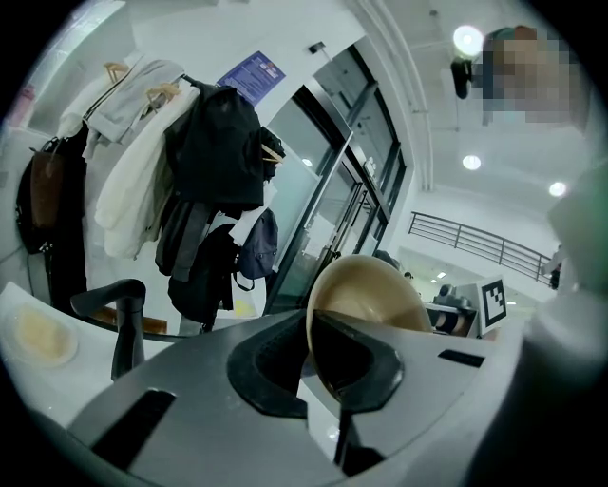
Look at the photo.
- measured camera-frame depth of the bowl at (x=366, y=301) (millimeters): 134
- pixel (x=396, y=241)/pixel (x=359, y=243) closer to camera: pixel (x=359, y=243)
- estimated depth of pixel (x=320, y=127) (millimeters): 1553
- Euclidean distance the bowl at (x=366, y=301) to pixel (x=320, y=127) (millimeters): 2069
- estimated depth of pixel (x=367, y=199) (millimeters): 2549
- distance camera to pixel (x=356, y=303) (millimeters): 133
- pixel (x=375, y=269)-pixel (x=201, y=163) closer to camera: pixel (x=375, y=269)
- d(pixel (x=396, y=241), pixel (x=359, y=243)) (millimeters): 1691
